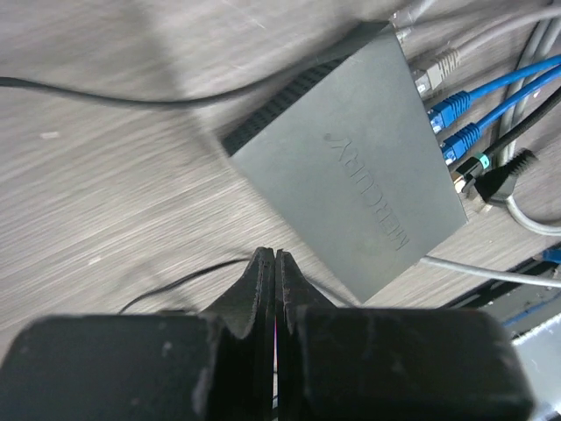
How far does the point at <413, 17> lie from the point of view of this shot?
About 175 millimeters from the camera.
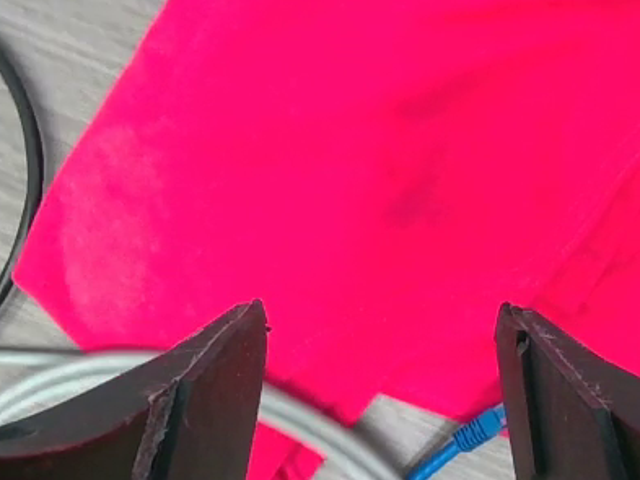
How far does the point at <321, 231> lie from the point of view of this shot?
About 248 millimeters from the camera.
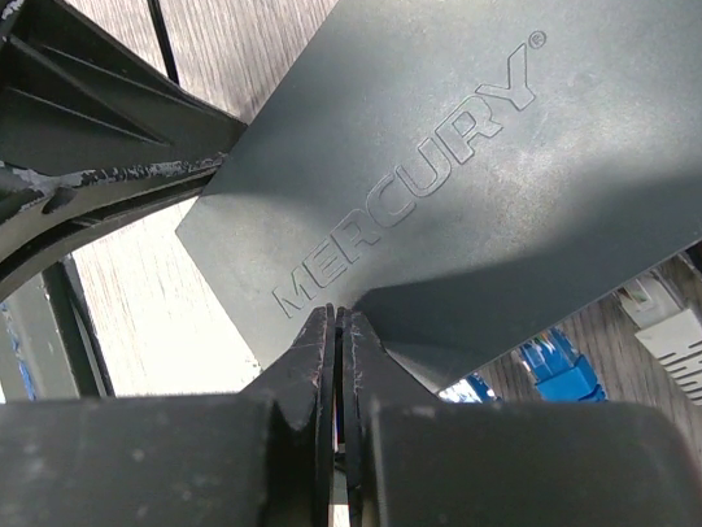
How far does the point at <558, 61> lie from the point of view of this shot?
About 103 millimeters from the camera.
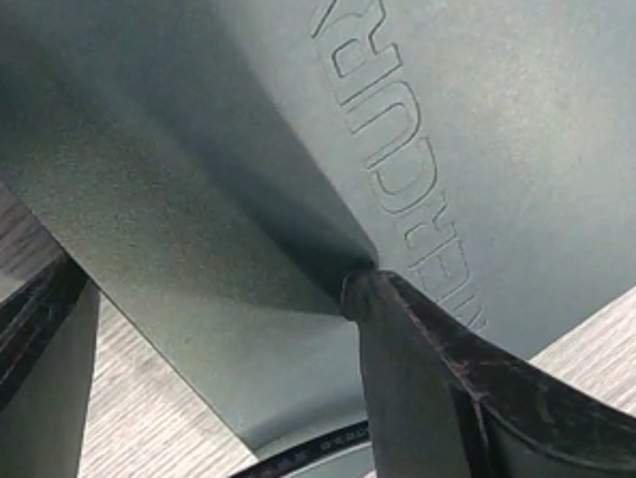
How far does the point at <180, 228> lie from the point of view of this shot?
About 121 millimeters from the camera.
